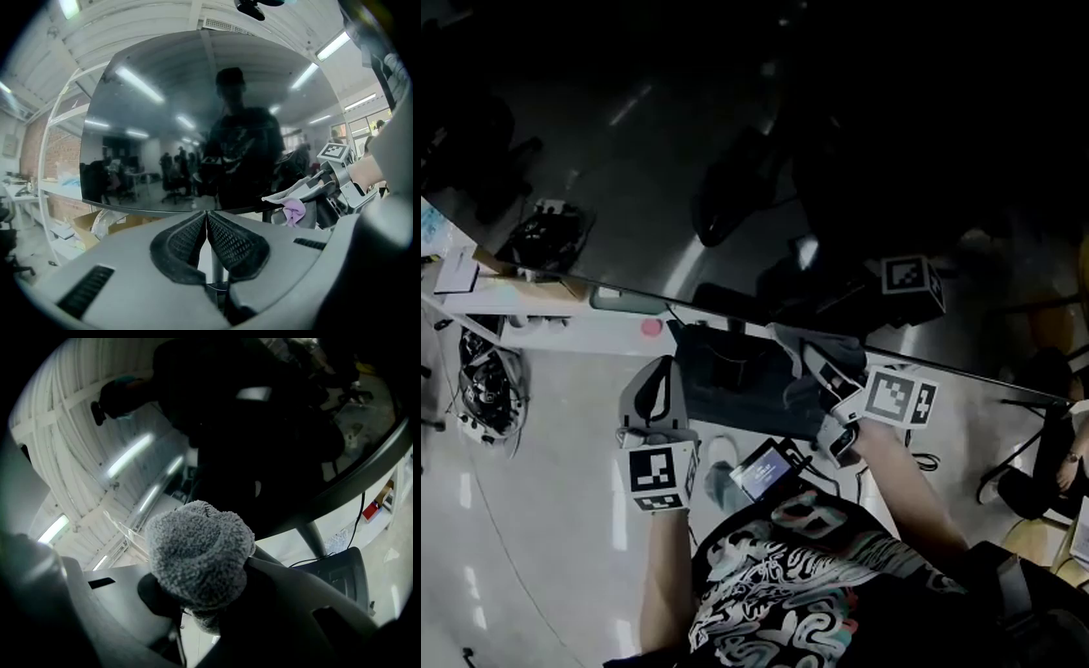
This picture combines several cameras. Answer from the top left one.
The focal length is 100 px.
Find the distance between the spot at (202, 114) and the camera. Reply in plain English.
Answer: The spot at (202, 114) is at a depth of 214 millimeters.
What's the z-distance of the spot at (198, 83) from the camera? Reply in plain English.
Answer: The depth at the spot at (198, 83) is 225 millimeters.
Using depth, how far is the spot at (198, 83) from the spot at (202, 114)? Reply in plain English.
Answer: A straight line from the spot at (198, 83) to the spot at (202, 114) would be 108 millimeters long.
